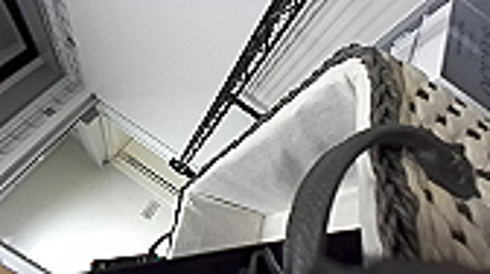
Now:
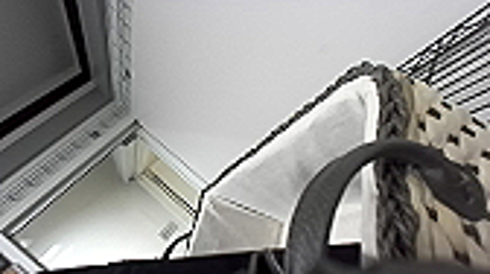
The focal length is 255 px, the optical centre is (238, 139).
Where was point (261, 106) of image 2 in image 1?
[201, 51]
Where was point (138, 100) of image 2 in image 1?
[88, 70]
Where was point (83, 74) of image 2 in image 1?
[28, 50]
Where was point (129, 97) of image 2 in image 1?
[80, 69]
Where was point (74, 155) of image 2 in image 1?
[28, 134]
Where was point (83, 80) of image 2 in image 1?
[30, 56]
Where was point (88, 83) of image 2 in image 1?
[36, 59]
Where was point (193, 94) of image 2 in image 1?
[137, 51]
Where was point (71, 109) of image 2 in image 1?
[20, 87]
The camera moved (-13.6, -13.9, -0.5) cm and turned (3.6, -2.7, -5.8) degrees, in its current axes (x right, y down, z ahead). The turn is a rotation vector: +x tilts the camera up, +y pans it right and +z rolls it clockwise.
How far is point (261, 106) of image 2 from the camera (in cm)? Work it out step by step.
Same point in image 1: (201, 51)
Lens distortion: small
Without the rotation = (201, 51) rotated by (-3.6, 2.7, 5.8) degrees = (222, 66)
Shift in y = 66 − 106 = -40 px
Pixels from centre = 66 − 139 = -73 px
Depth = (focal length × move down − pixels from centre × move ahead) ÷ shift = (255 × (-13.9) − (-73) × (-0.5)) ÷ (-40) = (-3544.5 − 36.5) ÷ (-40) = -3581 ÷ (-40) = 89.5 cm
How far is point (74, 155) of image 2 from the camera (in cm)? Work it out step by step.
Same point in image 1: (28, 134)
Lens distortion: small
Without the rotation = (28, 134) rotated by (-3.6, 2.7, 5.8) degrees = (48, 130)
Shift in x = 48 − 74 = -26 px
Pixels from centre = 48 − 238 = -190 px
Depth = (focal length × move right − pixels from centre × move ahead) ÷ shift = (255 × (-13.6) − (-190) × (-0.5)) ÷ (-26) = (-3468 − 95) ÷ (-26) = -3563 ÷ (-26) = 137.0 cm
